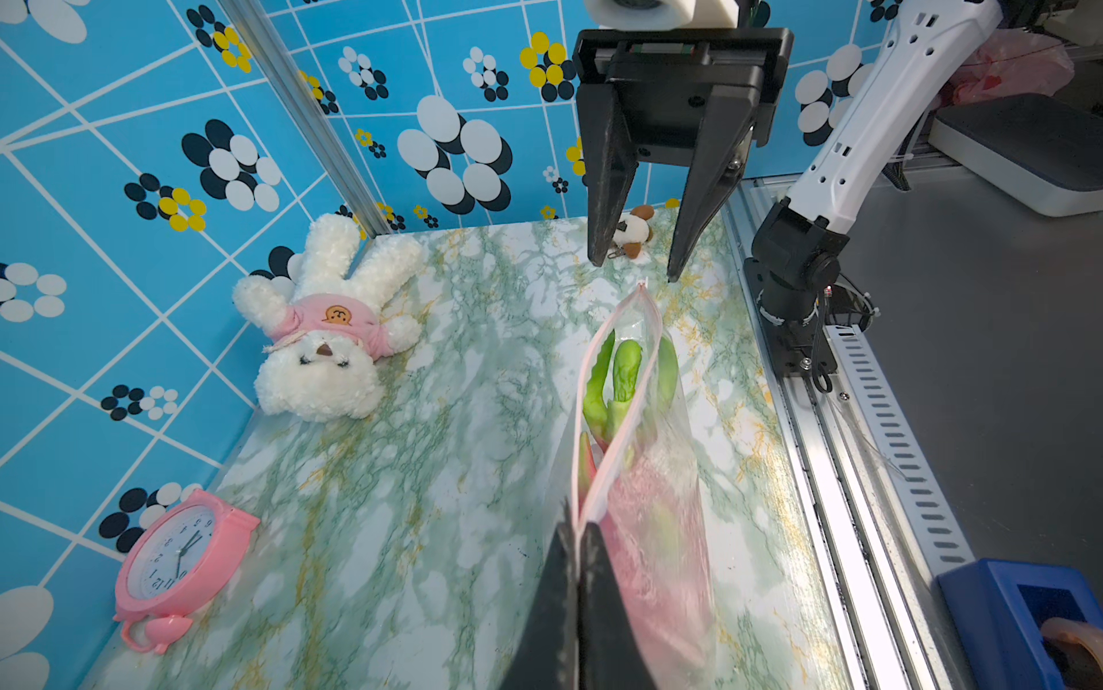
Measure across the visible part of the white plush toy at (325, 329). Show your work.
Real size ≈ 30.6 cm
Opposite edges: (320, 421), (332, 214)
Apparent size = √((332 − 320)² + (421 − 214)²) = 207 px
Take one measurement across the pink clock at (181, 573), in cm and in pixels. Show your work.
Real size ≈ 10.6 cm
Opposite edges: (139, 538), (212, 598)
Apparent size = √((212 − 139)² + (598 − 538)²) = 94 px
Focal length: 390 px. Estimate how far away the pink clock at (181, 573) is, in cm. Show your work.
Depth = focal length × real size / apparent size = 390 × 10.6 / 94 = 44.0 cm
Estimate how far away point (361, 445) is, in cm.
50.8
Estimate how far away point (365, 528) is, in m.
0.437
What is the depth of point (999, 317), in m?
0.477
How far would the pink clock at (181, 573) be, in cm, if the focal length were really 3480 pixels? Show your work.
Depth = focal length × real size / apparent size = 3480 × 10.6 / 94 = 392.4 cm
